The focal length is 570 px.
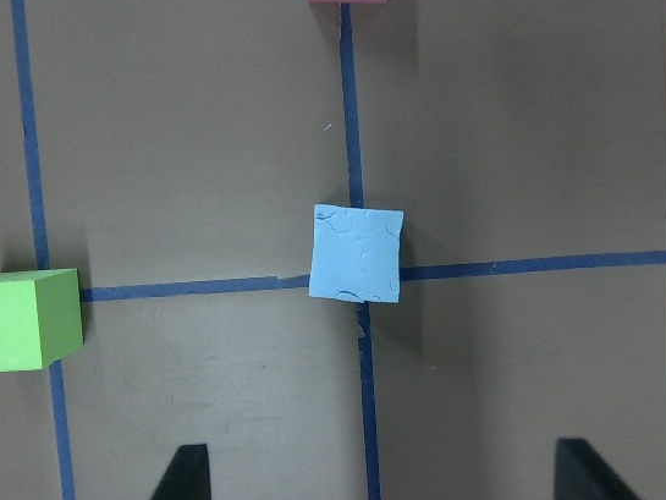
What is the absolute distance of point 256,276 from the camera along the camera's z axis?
44.5 centimetres

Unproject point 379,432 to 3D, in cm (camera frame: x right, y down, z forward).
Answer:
(3.7, 14.6, 45.7)

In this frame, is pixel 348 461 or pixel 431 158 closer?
pixel 431 158

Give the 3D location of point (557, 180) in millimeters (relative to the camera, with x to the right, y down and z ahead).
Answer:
(165, -51, 418)

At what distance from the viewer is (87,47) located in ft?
1.39

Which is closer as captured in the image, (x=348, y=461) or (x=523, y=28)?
(x=523, y=28)

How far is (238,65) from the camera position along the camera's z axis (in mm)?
415

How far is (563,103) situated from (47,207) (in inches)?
15.52

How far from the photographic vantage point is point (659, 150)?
1.359 ft

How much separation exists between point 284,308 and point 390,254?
11.0cm

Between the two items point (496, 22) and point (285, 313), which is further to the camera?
point (285, 313)

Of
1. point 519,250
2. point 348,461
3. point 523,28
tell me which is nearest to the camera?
point 523,28

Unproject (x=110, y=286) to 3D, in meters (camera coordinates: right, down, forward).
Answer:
(-0.173, 0.029, 0.448)

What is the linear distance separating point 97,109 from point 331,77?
0.583 ft

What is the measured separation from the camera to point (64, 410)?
18.17 inches

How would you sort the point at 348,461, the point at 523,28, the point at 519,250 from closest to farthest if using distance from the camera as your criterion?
the point at 523,28
the point at 519,250
the point at 348,461

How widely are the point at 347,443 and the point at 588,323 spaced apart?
0.21 meters

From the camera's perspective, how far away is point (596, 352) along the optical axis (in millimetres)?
439

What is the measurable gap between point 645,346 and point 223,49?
1.279ft

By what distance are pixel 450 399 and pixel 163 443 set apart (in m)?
0.23

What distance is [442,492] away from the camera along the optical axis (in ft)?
1.52

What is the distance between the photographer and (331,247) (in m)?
0.38

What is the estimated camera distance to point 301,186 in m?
0.43
